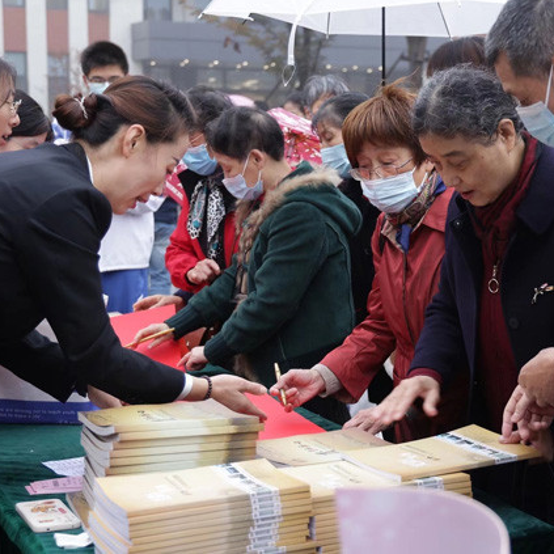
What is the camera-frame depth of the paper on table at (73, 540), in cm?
181.8
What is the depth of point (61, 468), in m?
2.272
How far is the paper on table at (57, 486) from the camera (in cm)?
214.1
